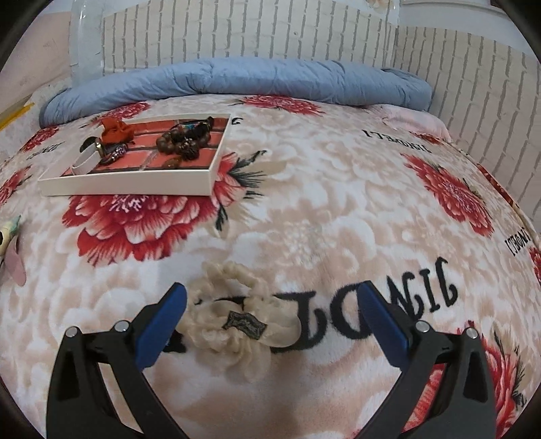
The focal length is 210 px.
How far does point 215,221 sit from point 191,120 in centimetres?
28.8

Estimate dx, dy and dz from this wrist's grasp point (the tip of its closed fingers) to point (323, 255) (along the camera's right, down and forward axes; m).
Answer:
(0.046, -0.006, 0.054)

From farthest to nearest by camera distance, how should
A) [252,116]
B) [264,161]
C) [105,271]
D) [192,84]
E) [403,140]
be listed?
[192,84] → [403,140] → [252,116] → [264,161] → [105,271]

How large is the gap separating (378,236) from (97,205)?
346 mm

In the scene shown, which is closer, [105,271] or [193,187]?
[105,271]

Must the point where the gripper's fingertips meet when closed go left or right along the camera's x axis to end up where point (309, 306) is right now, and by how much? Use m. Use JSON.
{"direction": "right", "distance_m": 0.028}

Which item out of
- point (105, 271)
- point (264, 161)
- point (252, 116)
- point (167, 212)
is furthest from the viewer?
point (252, 116)

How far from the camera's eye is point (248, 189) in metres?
0.25

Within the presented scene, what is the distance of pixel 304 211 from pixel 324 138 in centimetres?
22.9

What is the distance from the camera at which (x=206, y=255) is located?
0.579 ft

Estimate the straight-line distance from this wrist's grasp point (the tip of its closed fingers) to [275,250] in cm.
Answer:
5.9

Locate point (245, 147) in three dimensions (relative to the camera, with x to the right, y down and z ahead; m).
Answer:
(-0.043, -0.126, 0.336)

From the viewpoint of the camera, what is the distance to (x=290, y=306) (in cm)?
14.8

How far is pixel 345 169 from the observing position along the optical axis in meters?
0.30

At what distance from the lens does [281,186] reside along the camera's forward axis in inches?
10.16

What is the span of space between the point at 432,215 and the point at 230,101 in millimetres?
637

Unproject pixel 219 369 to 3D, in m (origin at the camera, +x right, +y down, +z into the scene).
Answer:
(-0.033, 0.095, 0.106)

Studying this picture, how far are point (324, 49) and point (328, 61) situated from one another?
1.072 feet

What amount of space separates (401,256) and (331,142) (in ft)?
0.89

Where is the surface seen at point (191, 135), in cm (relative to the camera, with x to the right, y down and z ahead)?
(-12.4, -13.4, 28.9)

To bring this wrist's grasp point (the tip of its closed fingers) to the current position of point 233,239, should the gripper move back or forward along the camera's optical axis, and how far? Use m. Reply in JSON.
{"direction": "forward", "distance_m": 0.065}

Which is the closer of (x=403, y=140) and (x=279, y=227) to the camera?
(x=279, y=227)

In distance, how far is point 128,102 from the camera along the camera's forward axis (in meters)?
0.59

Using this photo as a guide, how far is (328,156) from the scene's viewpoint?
1.074 feet

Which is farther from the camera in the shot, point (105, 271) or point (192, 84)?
point (192, 84)

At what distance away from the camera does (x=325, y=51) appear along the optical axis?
882 millimetres

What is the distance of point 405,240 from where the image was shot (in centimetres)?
20.3
